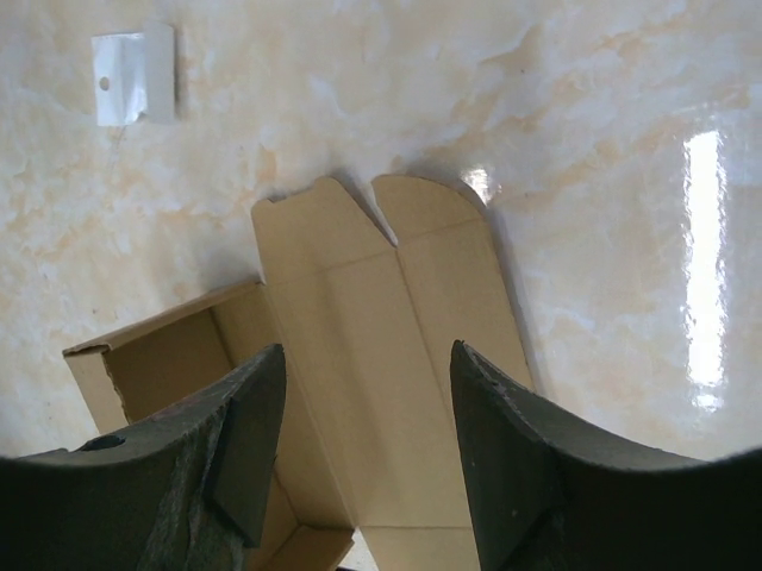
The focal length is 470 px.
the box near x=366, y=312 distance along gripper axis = 7.8 cm
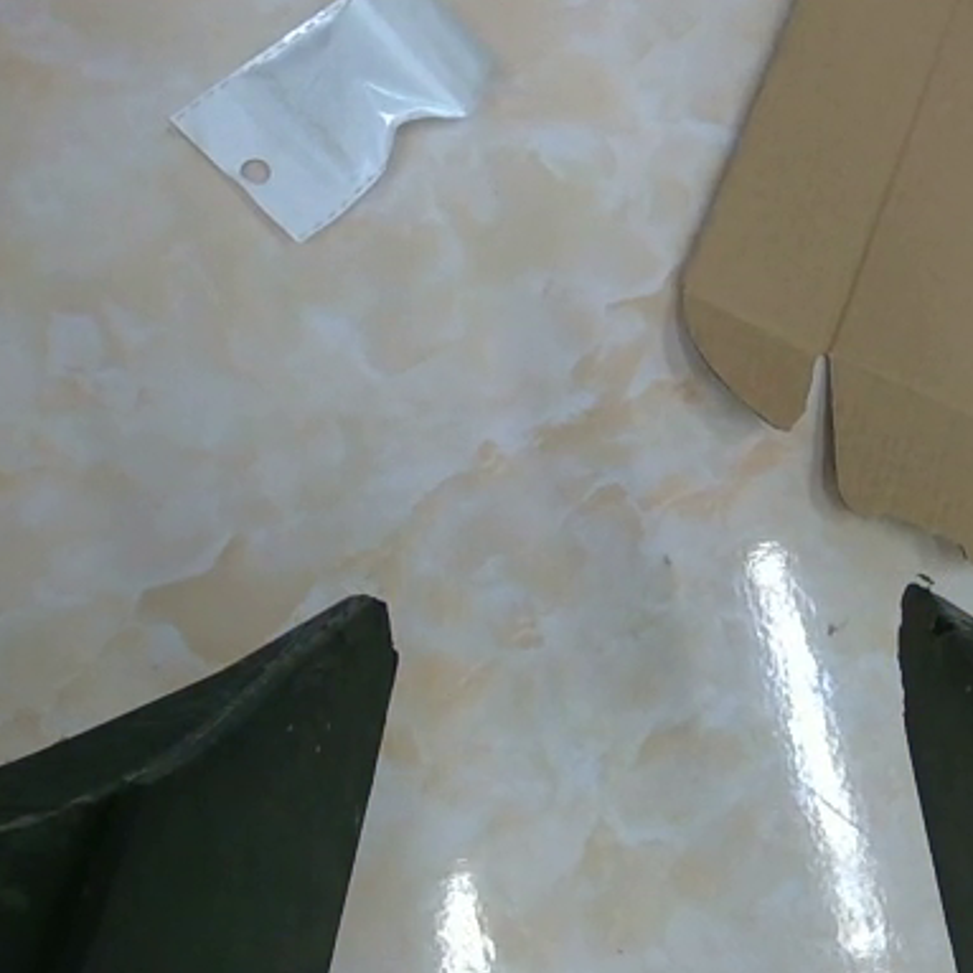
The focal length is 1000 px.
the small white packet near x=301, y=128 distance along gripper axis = 17.3 cm
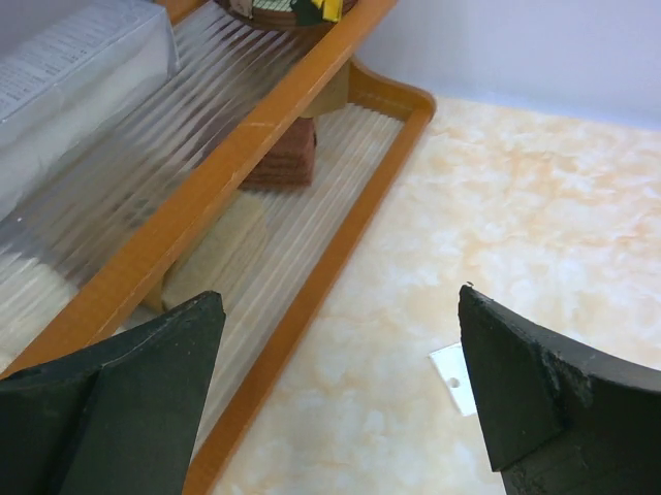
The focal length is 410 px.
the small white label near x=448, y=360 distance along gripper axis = 5.4 cm
